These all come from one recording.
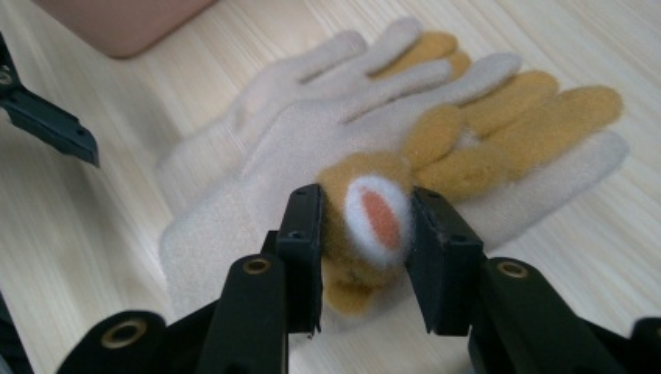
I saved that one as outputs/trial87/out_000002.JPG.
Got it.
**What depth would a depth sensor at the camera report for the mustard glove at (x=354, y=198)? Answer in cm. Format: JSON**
{"estimate_cm": 10}

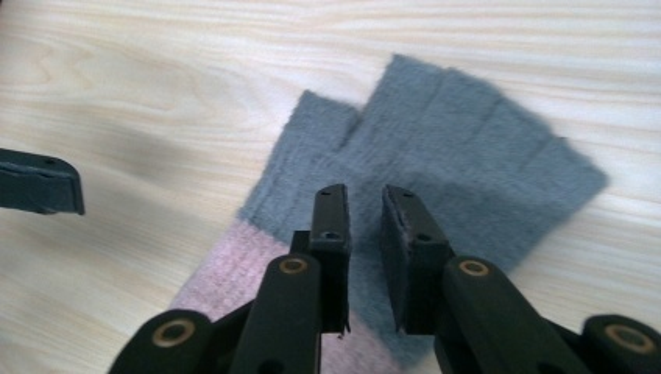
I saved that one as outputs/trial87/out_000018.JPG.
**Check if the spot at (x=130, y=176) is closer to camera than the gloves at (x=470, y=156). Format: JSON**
{"estimate": false}

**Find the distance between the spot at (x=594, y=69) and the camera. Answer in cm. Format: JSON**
{"estimate_cm": 14}

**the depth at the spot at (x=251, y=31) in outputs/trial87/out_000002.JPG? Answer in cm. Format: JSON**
{"estimate_cm": 24}

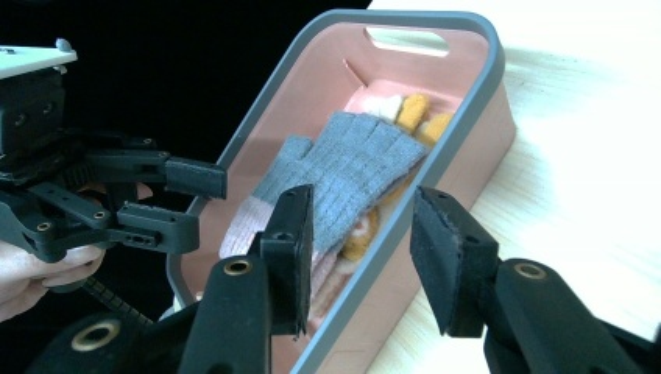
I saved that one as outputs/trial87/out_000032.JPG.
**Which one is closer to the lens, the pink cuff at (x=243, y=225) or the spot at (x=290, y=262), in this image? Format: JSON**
{"estimate": "spot at (x=290, y=262)"}

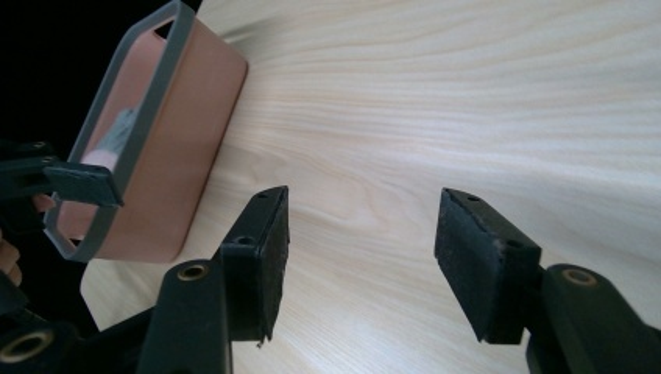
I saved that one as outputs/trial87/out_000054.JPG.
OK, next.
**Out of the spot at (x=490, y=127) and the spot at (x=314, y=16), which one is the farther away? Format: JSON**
{"estimate": "spot at (x=314, y=16)"}

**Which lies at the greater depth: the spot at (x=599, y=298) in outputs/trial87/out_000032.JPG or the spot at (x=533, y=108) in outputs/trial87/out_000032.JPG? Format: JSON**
{"estimate": "spot at (x=533, y=108) in outputs/trial87/out_000032.JPG"}

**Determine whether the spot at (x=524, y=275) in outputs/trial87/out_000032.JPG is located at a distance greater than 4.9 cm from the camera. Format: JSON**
{"estimate": true}

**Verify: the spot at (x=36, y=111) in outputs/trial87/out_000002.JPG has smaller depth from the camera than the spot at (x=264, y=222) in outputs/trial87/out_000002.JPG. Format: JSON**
{"estimate": false}

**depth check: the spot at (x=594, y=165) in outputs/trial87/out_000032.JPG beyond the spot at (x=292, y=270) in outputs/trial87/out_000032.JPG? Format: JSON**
{"estimate": true}

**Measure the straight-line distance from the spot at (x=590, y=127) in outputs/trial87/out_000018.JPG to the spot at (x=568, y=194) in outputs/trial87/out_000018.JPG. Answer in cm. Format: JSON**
{"estimate_cm": 3}

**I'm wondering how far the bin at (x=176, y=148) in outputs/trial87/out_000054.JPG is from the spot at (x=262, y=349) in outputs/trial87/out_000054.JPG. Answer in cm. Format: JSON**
{"estimate_cm": 20}

